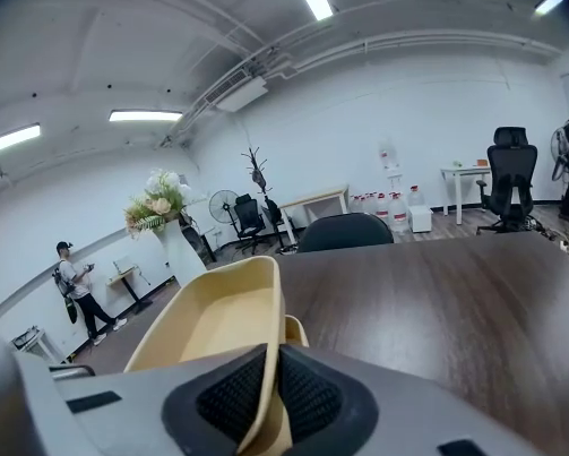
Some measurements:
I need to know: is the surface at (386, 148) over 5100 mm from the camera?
nope
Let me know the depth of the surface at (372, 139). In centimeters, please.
243
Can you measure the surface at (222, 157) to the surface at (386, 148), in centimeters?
317
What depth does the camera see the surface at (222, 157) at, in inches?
143
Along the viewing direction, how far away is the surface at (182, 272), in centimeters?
40
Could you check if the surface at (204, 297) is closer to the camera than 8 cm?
nope
